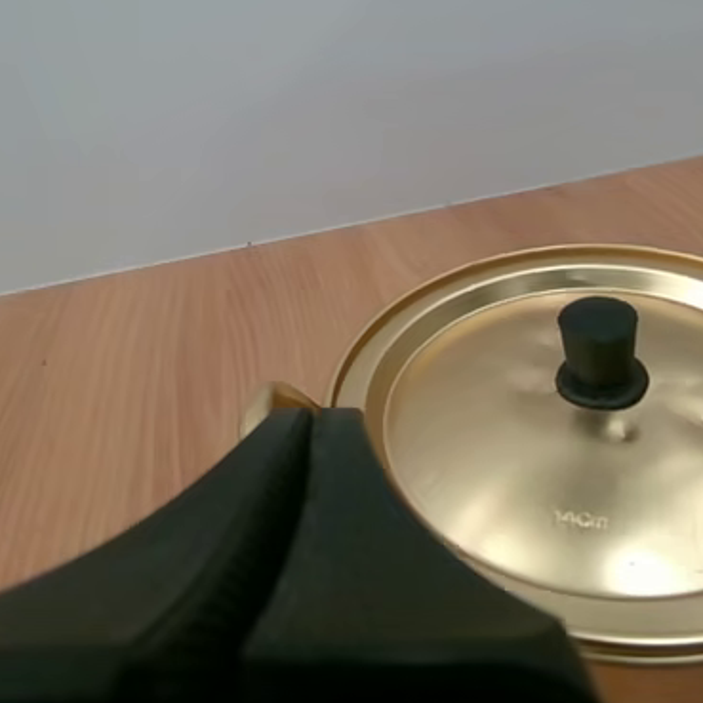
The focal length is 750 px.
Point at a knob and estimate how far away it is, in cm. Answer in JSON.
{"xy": [601, 378], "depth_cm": 21.3}
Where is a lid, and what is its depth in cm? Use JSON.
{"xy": [642, 435], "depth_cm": 20.4}
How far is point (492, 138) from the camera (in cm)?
49.4
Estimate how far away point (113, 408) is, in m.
0.365
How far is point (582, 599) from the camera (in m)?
0.170
